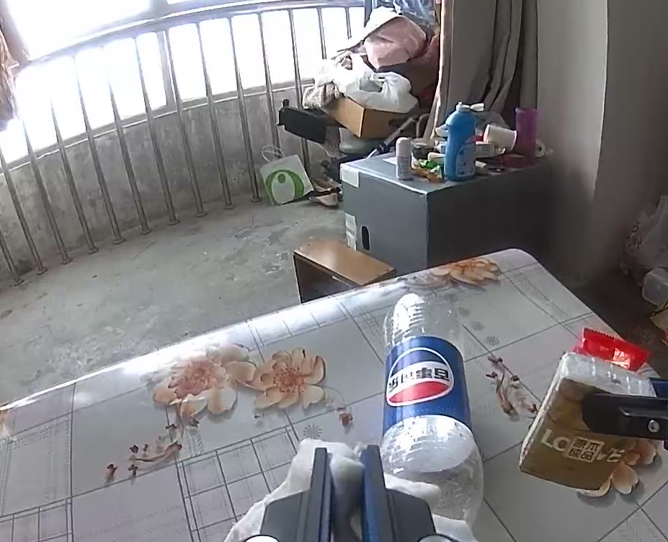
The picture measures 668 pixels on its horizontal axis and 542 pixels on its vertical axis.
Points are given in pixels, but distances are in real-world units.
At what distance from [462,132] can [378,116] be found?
1.869 ft

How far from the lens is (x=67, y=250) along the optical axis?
1927 mm

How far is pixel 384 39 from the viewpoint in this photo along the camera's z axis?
147.2 centimetres

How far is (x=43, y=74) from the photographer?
1.551 m

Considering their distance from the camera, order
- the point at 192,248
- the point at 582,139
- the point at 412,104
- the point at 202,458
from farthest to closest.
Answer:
the point at 192,248 → the point at 412,104 → the point at 582,139 → the point at 202,458

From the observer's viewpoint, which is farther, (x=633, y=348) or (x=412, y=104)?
(x=412, y=104)

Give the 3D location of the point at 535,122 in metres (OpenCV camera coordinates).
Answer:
(0.576, -0.459, 1.159)

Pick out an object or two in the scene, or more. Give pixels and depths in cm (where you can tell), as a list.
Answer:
- white bag (295, 484)
- floral tablecloth (86, 506): 26.7 cm
- small wooden stool (339, 265): 118.1 cm
- grey cabinet (441, 203): 101.8 cm
- empty Pepsi bottle (421, 404)

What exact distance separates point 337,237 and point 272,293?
1.488ft

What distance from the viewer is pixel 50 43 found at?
152.7cm

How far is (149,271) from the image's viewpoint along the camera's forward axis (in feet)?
5.581

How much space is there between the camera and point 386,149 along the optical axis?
154.7 centimetres

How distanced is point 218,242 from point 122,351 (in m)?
0.738

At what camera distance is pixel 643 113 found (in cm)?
113.6

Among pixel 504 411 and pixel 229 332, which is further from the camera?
pixel 229 332

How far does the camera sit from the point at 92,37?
157.0cm

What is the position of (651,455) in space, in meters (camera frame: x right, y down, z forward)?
(0.250, 0.131, 0.259)

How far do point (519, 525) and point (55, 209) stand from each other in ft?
7.262
